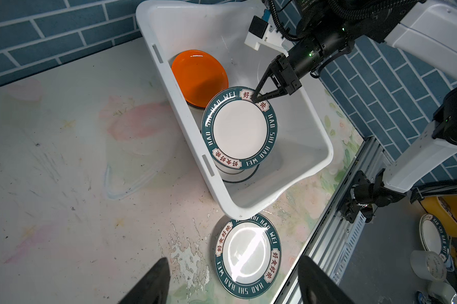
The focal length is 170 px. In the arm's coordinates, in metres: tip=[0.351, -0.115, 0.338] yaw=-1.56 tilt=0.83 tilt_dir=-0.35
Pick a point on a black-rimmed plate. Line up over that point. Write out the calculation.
Black-rimmed plate: pixel (233, 176)
Spot straight below the gripper: (178, 232)
Gap right in the image ≈ 0.130 m
Gap up in the image ≈ 0.126 m
Image right, in the arm's axes = (cos(yaw), sin(yaw)) = (cos(-1.56), sin(-1.56)) = (0.011, -1.000)
Image up, in the arm's axes = (-sin(yaw), cos(yaw)) = (1.000, 0.011)
Move = gap right * image right + gap up * image up = 0.130 * (0.011, -1.000) + 0.126 * (1.000, 0.011) = (0.127, -0.129) m
New position = tip + move = (0.351, -0.115) + (0.127, -0.129) = (0.478, -0.244) m
Distance to move = sqrt(0.127^2 + (-0.129)^2) = 0.181 m
Lined up already (within 0.02 m)? 0.181 >= 0.02, so no
